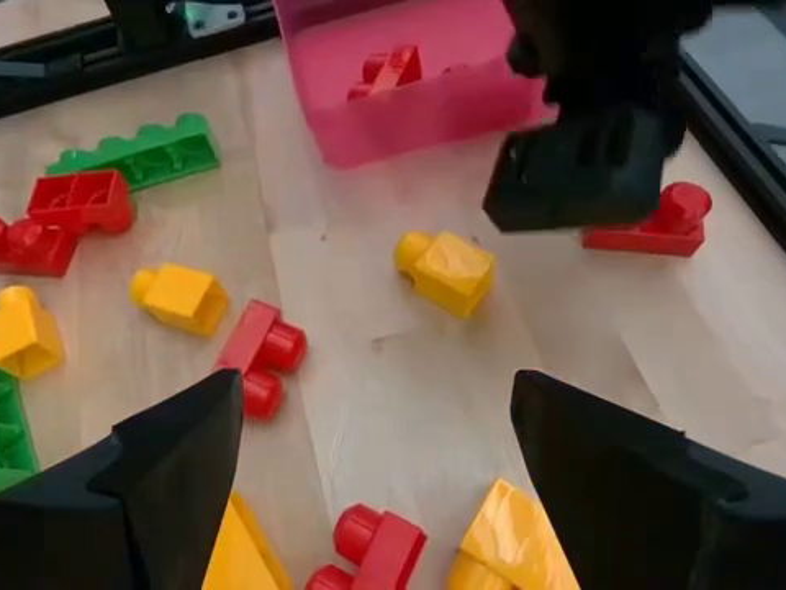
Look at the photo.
The range from the camera to the block at (447,264) is 31 cm.
Side to side, the width of the block at (447,264) is about 4 cm.
The segment joining the yellow brick at (25,346) and the block at (447,264) has a length of 26 cm.
The distance from the camera to the yellow brick at (25,346) is 32 cm.
Measured along its longest side, the block at (447,264) is about 6 cm.
